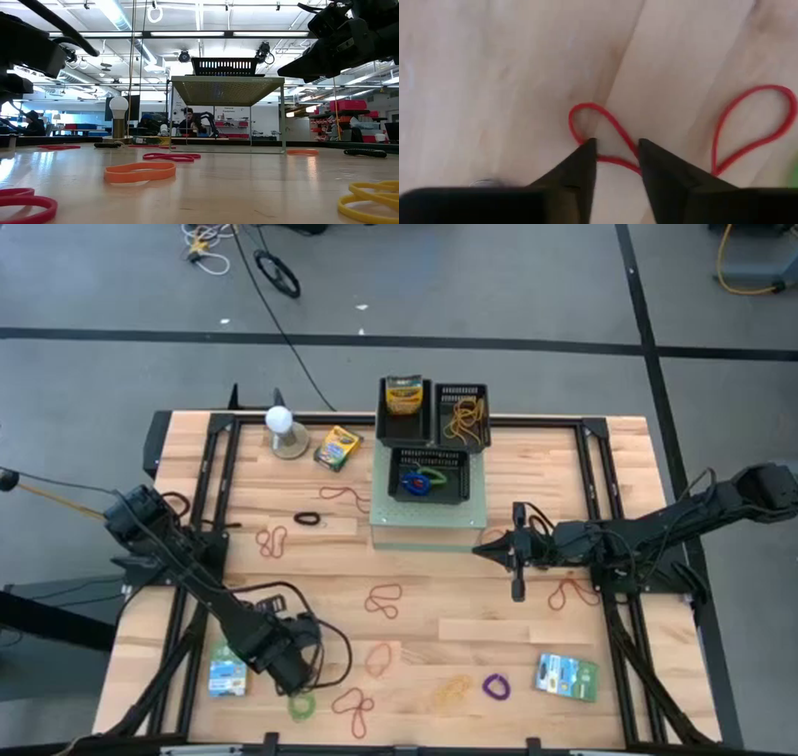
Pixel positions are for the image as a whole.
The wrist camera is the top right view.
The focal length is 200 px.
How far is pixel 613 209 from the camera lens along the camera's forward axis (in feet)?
0.391

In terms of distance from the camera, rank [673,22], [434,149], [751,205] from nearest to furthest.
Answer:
[751,205], [673,22], [434,149]

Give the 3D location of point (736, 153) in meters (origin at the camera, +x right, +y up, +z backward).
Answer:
(0.072, -0.021, -0.106)

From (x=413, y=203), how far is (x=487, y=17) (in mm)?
90

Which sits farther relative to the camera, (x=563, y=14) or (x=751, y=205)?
(x=563, y=14)

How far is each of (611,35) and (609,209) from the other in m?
0.097

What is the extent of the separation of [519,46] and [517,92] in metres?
0.023

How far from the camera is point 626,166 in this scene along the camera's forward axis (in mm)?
110

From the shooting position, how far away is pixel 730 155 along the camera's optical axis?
106mm

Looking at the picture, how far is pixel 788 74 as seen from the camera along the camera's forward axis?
94 millimetres

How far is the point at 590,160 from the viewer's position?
0.270ft

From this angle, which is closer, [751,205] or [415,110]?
[751,205]

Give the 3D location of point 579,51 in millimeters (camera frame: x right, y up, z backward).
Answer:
(-10, 30, -97)

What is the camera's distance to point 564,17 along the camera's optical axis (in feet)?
0.308

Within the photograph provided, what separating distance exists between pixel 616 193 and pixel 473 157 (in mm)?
85

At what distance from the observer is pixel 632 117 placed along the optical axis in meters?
0.104

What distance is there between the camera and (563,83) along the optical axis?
102 millimetres
